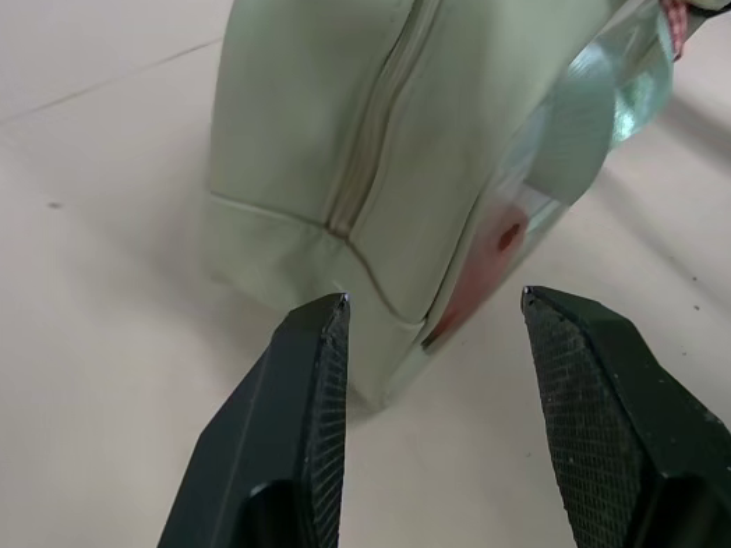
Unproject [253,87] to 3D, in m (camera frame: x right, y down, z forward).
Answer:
(-0.031, -0.052, 0.154)

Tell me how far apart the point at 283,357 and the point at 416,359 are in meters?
0.12

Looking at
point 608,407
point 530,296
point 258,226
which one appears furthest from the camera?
point 258,226

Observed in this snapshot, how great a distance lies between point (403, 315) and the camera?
0.16 m

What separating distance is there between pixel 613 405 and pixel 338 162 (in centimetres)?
11.0

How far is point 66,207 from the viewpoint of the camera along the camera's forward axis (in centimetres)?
22.5

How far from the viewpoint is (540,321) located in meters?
0.10

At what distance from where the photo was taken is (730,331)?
0.28 metres

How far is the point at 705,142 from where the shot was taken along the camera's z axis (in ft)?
1.28

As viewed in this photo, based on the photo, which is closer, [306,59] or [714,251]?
[306,59]

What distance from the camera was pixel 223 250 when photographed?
0.18 meters

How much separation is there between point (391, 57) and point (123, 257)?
0.459 feet

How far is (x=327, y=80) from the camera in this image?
145 mm

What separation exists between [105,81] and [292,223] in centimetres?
16.9

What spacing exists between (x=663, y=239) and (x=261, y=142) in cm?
25.8

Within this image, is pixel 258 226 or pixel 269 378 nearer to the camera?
pixel 269 378

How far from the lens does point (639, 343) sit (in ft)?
0.24

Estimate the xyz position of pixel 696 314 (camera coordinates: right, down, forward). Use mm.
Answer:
(177, 22, 283)

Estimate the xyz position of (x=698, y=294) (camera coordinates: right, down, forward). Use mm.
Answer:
(184, 12, 293)

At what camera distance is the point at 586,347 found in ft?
0.24

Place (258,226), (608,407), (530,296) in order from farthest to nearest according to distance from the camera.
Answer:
(258,226) → (530,296) → (608,407)

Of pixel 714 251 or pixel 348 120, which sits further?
pixel 714 251

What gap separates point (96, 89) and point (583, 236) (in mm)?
262
